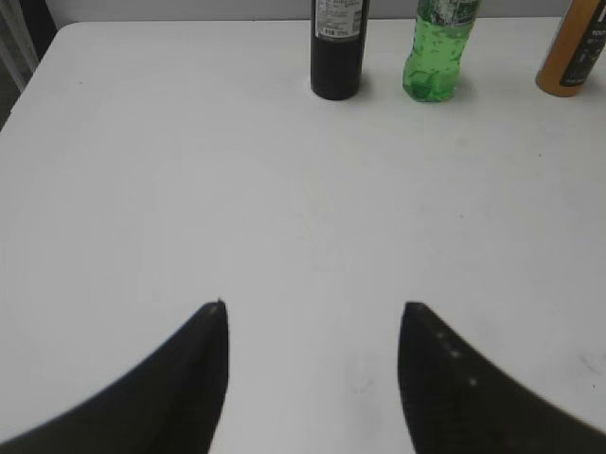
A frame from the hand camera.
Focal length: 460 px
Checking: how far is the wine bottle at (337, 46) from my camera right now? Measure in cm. 48.6
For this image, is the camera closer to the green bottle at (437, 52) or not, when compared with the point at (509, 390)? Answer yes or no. No.
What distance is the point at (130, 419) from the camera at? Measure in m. 0.069
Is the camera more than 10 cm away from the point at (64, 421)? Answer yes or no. No.
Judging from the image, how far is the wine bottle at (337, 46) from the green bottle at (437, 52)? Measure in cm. 10.6
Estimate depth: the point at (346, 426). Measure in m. 0.307
